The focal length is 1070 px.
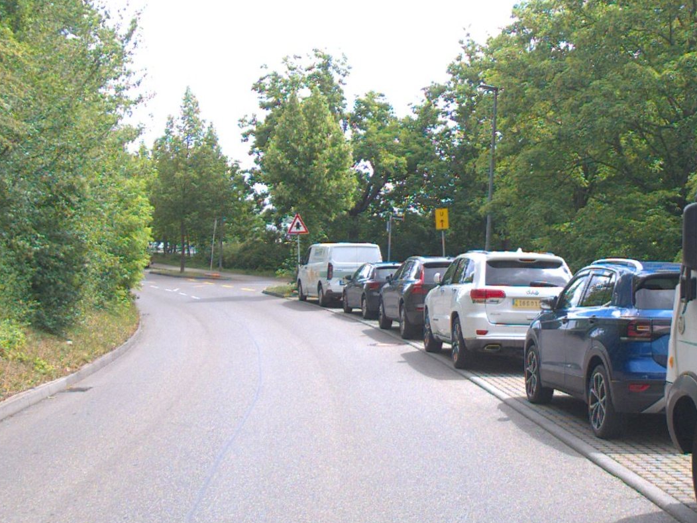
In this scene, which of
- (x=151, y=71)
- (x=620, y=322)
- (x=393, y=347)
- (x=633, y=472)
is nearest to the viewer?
(x=633, y=472)

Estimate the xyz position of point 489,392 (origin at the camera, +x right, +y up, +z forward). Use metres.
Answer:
(1.81, -1.59, 13.56)

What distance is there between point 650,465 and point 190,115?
174ft

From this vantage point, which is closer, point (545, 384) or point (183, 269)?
point (545, 384)

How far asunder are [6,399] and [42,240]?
19.7 ft

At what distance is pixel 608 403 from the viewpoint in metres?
9.47

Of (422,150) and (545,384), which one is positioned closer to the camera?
(545,384)

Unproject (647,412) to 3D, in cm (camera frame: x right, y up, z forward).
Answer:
(257, -123, 906)

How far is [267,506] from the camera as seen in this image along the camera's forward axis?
7236 mm

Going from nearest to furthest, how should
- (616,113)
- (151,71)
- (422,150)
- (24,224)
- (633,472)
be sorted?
(633,472) < (24,224) < (151,71) < (616,113) < (422,150)

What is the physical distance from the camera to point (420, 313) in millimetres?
21672

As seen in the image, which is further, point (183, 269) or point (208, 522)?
point (183, 269)

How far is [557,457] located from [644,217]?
1841 centimetres

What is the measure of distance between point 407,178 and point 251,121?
414 inches

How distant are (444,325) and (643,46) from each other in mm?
14719

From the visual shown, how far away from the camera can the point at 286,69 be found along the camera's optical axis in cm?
6048

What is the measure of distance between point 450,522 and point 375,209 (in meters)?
56.5

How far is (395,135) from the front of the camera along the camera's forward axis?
195 ft

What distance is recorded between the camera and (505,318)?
1543cm

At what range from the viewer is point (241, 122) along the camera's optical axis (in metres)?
64.5

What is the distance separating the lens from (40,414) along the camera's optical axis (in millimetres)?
12209

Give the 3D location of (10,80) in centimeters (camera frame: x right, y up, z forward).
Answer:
(-425, 217, 1373)

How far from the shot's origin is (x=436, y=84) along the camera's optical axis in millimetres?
61286
